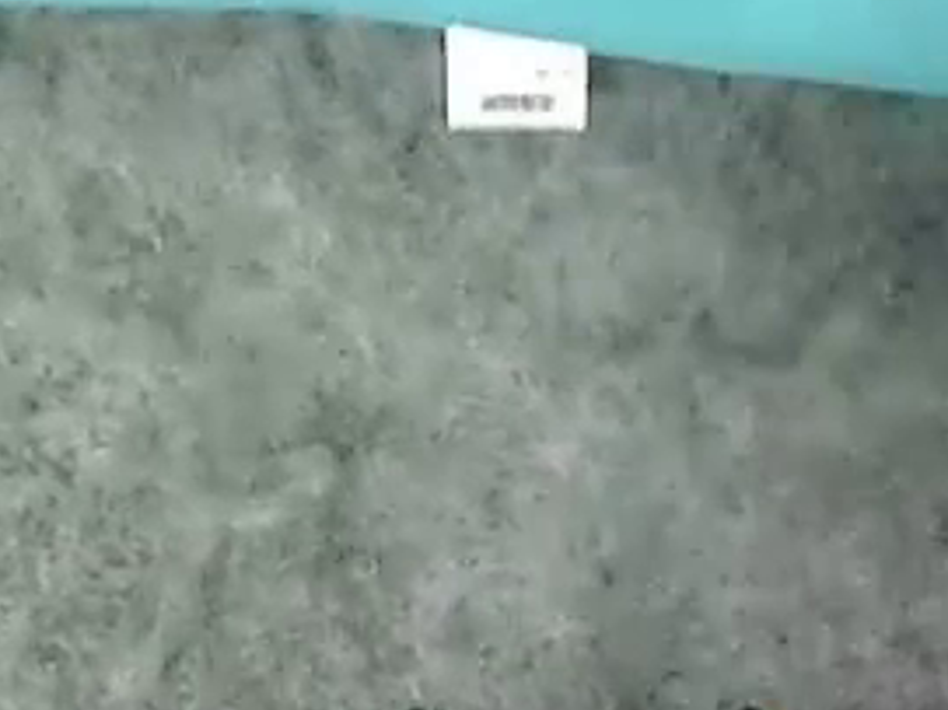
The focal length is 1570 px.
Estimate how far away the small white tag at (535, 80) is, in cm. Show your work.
True size ≈ 1.3 cm
Edges: (446, 80), (585, 80)
Size in pixels = 585 − 446 = 139 px
Depth = focal length × true size / size in pixels = 1570 × 1.3 / 139 = 14.7 cm
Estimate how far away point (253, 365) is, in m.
0.169
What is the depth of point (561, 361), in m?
0.170
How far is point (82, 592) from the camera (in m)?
0.177
